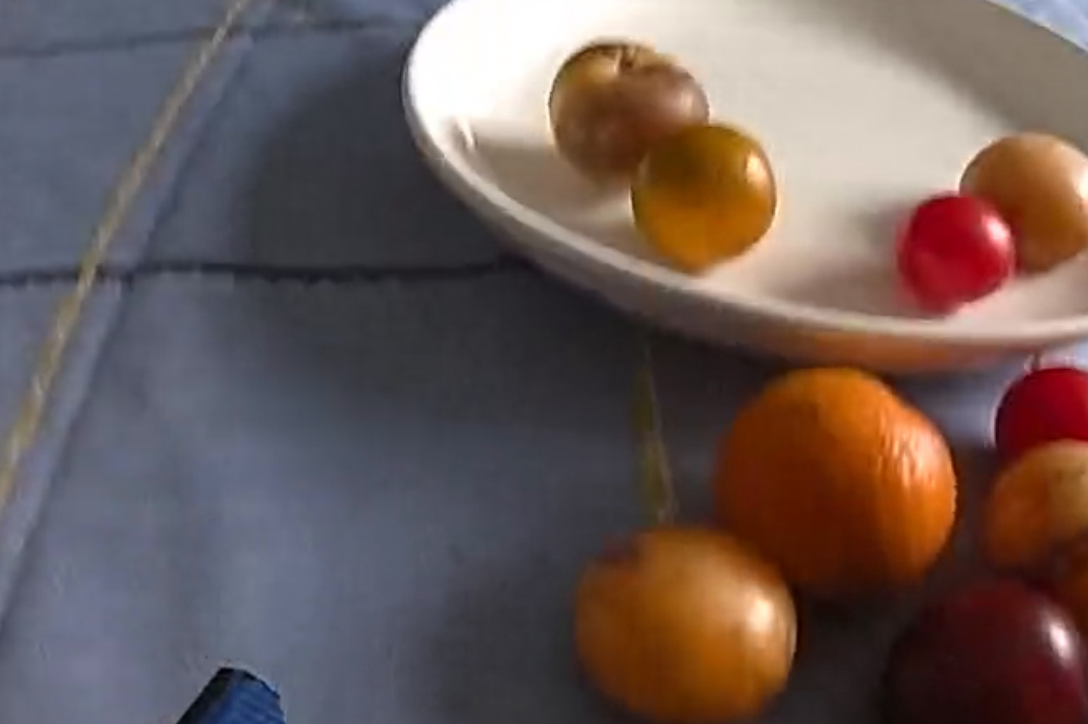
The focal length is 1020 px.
Assuming grippers parked at each side edge of the image and the closer one picks things up, will the right gripper pick up the large orange @ (832, 469)? Return JSON.
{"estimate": "yes"}

If the image were mistakenly rotated a full 360 degrees, which side of centre would the large orange @ (832, 469) land on, right or left? Return JSON.
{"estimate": "right"}

